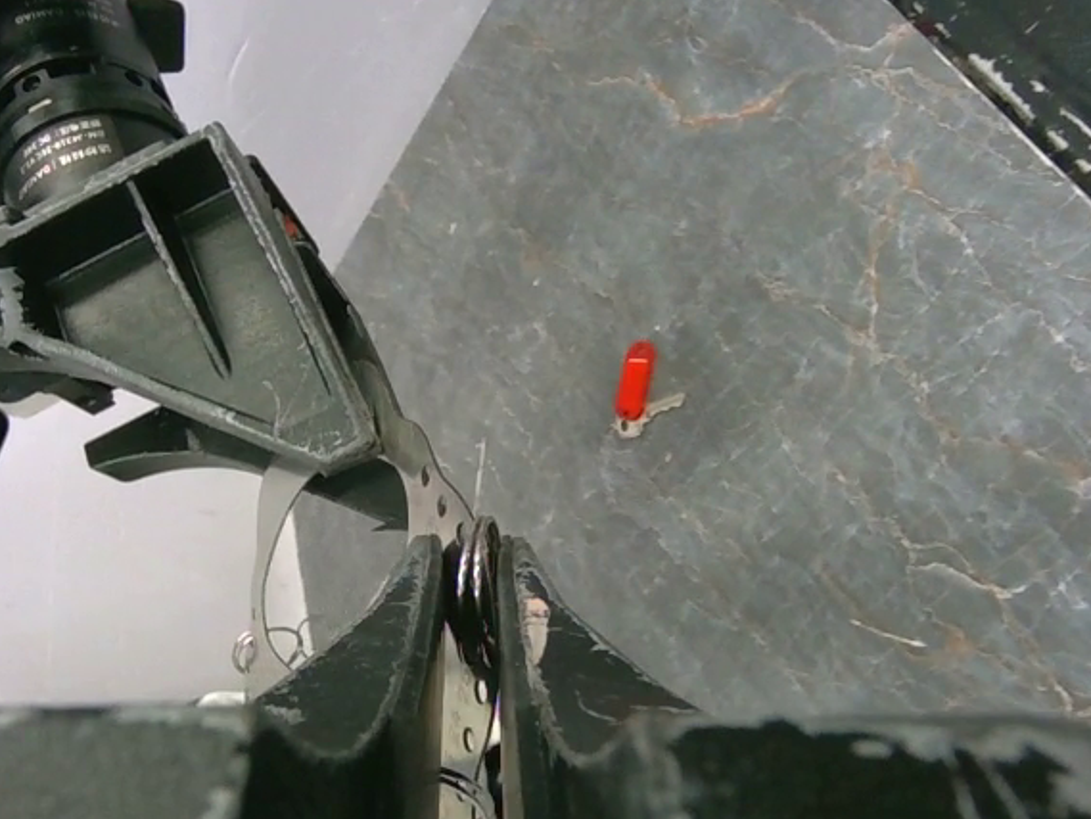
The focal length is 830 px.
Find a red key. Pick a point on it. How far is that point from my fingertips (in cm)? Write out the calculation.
Where the fingertips would meet: at (472, 557), depth ≈ 14.9 cm
Red key: at (641, 353), depth ≈ 49.8 cm
Forward = object depth − fingertip depth = 49.8 − 14.9 = 34.9 cm
Right of the fingertips ≈ 9.7 cm
Down from the fingertips ≈ -7.8 cm
Distance = √(forward² + right² + down²) = √(34.9² + 9.7² + (-7.8)²) = 37.1 cm
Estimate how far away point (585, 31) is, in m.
0.593
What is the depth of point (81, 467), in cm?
84.9
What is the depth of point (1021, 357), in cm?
32.8
